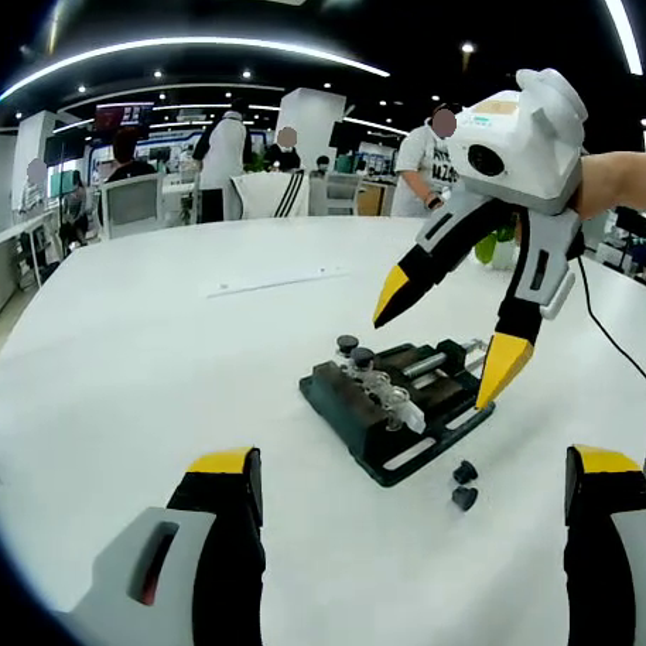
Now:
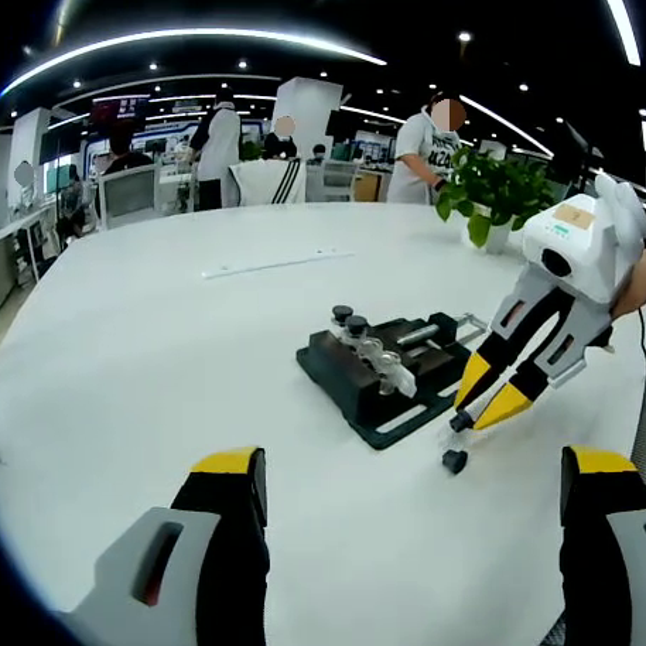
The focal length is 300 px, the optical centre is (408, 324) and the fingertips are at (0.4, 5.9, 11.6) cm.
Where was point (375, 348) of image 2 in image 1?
[382, 383]
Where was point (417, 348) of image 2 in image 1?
[425, 377]
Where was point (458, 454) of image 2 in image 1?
[469, 491]
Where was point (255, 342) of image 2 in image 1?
[256, 369]
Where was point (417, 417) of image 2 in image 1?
[426, 452]
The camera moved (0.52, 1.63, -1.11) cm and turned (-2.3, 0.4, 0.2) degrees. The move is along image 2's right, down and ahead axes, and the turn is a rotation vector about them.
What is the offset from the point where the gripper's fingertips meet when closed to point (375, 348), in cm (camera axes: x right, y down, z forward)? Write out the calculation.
In image 1: (382, 383)
Lens distortion: small
With the camera's turn undone = (382, 383) rotated by (2.3, -0.4, -0.2) degrees = (380, 371)
Shift in y = 371 - 348 = 23 px
Pixels from centre = 371 - 324 = 47 px
Depth = (focal length * move down - pixels from centre * move ahead) / shift = (300 * 1.63 - 47 * (-1.11)) / 23 = (489 - (-52.17)) / 23 = 541.17 / 23 = 23.5 cm
Right of the camera = (x - centre x) * depth / focal length = (375 - 408) * 23.5 / 300 = -2.6 cm
Down from the camera = (y - centre y) * depth / focal length = (348 - 324) * 23.5 / 300 = 1.9 cm
From the fingertips = (right, down, depth) - fingertips = (-2.6, 1.9, 23.5) - (0.4, 5.9, 11.6) = (-3.0, -4.0, 11.9) cm
Between the fingers? no
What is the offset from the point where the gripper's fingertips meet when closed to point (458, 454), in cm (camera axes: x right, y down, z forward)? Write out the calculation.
In image 1: (469, 491)
Lens distortion: too large to triangulate
Estimated depth ≈ 20.6 cm
Right of the camera ≈ 3.8 cm
Down from the camera ≈ 9.7 cm
From the fingertips = (right, down, depth) - fingertips = (3.8, 9.7, 20.6) - (0.4, 5.9, 11.6) = (3.4, 3.8, 9.0) cm
Between the fingers? no
